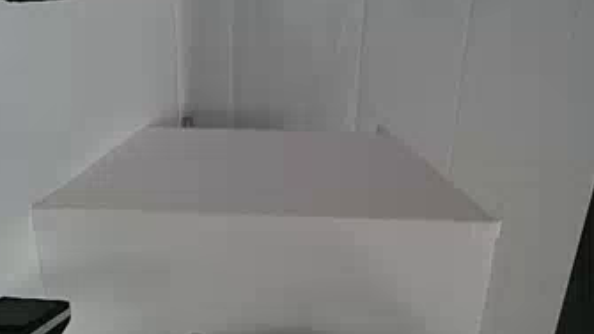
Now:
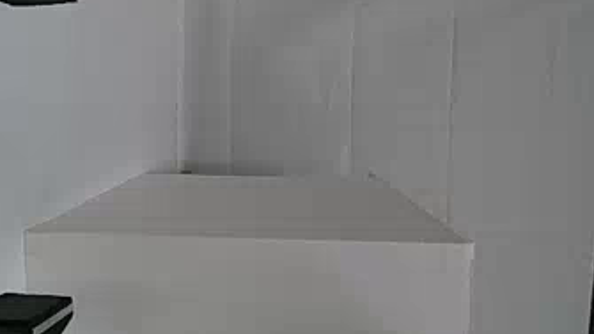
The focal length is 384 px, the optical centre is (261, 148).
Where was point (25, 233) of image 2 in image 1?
[33, 209]
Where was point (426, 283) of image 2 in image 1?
[447, 261]
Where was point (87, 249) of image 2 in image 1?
[98, 226]
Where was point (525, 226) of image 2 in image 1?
[527, 174]
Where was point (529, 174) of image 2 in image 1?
[538, 123]
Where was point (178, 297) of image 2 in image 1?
[194, 272]
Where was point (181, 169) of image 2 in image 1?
[183, 114]
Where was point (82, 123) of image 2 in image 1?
[79, 82]
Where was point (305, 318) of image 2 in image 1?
[323, 293]
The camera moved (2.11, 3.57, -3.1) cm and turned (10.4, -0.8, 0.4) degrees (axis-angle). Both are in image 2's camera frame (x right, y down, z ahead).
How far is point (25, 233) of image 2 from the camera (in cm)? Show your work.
In image 1: (33, 209)
Lens distortion: small
With the camera's turn undone = (33, 209) rotated by (-10.4, 0.8, -0.4) degrees = (30, 284)
Shift in y = 284 - 233 = 51 px
Pixels from centre = 284 - 148 = 136 px
Depth = (focal length × move down - pixels from centre × move ahead) / shift = (384 × 3.57 - 136 × (-3.1)) / 51 = (1370.88 - (-421.6)) / 51 = 1792.48 / 51 = 35.1 cm
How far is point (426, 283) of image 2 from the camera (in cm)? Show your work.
In image 1: (447, 261)
Lens distortion: small
With the camera's turn undone = (447, 261) rotated by (-10.4, 0.8, -0.4) degrees = (469, 342)
Shift in y = 342 - 283 = 59 px
Pixels from centre = 342 - 148 = 194 px
Depth = (focal length × move down - pixels from centre × move ahead) / shift = (384 × 3.57 - 194 × (-3.1)) / 59 = (1370.88 - (-601.4)) / 59 = 1972.28 / 59 = 33.4 cm
